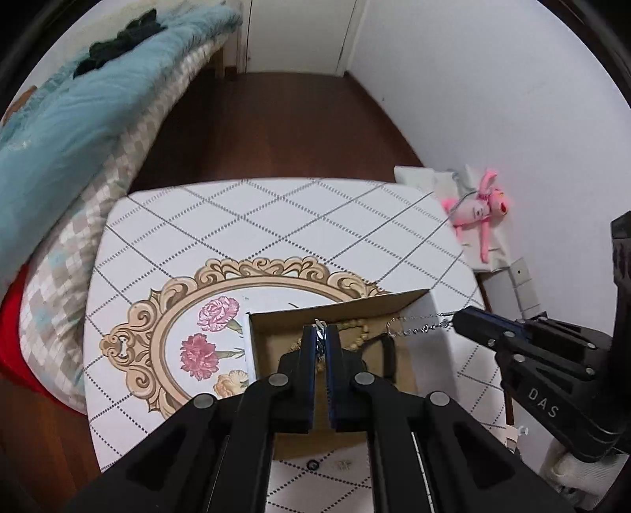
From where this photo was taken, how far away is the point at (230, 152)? 966 mm
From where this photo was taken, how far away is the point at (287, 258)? 286 mm
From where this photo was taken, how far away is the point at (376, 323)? 266 mm
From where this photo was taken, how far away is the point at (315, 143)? 1091 mm
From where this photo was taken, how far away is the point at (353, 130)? 1217 mm
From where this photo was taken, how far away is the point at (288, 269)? 280 mm
